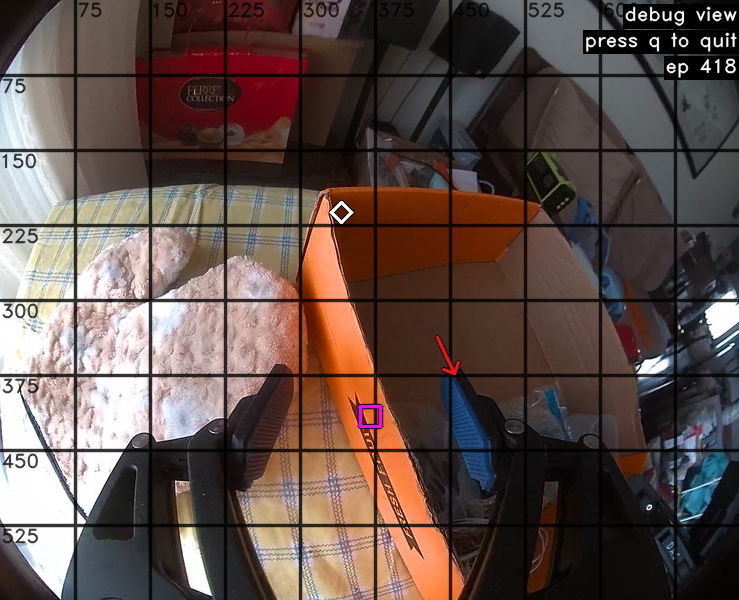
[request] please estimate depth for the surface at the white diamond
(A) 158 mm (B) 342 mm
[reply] (A) 158 mm
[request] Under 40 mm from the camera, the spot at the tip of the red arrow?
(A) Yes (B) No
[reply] (B) No
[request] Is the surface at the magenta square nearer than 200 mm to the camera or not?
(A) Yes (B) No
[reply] (A) Yes
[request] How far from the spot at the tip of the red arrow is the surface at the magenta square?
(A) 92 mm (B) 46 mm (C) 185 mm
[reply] (B) 46 mm
